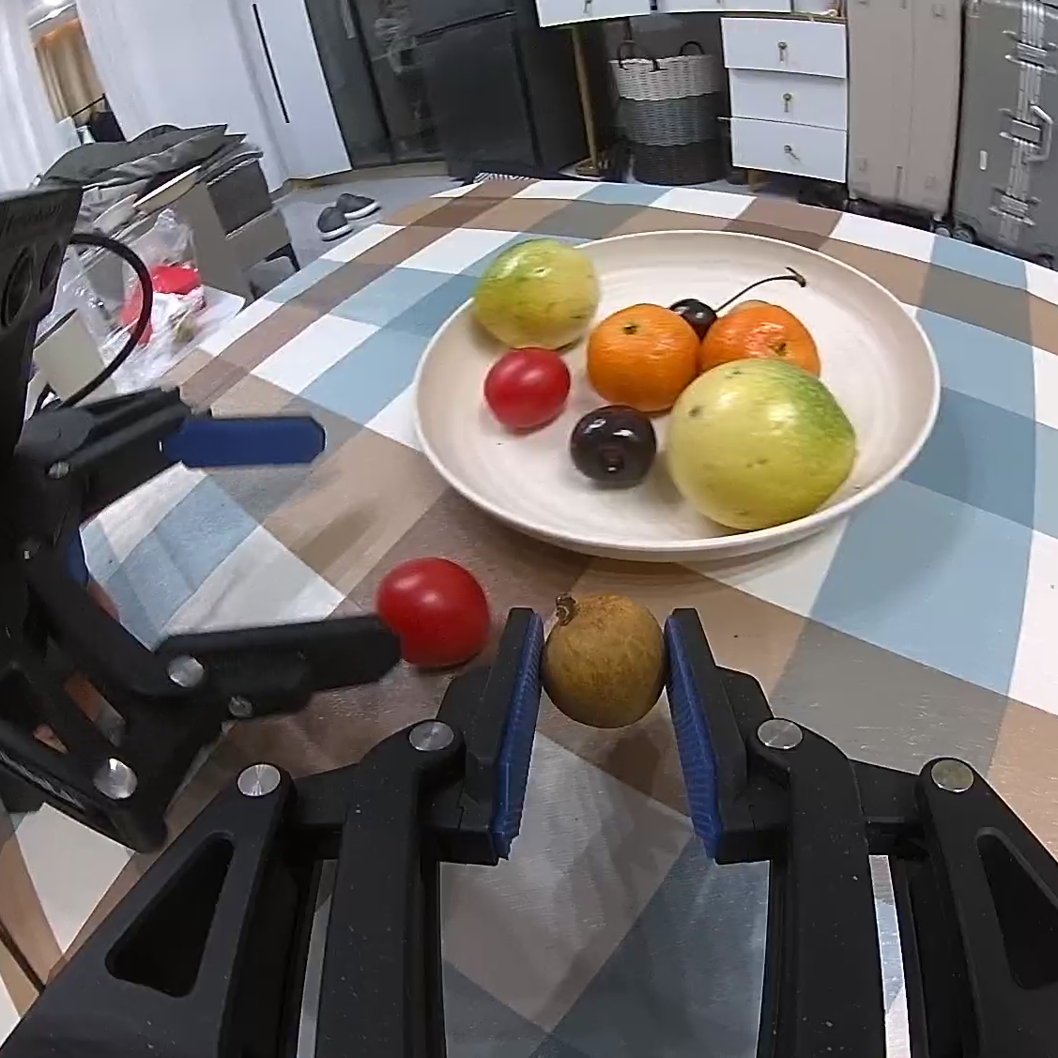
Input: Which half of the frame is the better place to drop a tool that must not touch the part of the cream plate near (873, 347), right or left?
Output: left
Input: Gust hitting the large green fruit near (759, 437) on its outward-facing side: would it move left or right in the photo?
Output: left
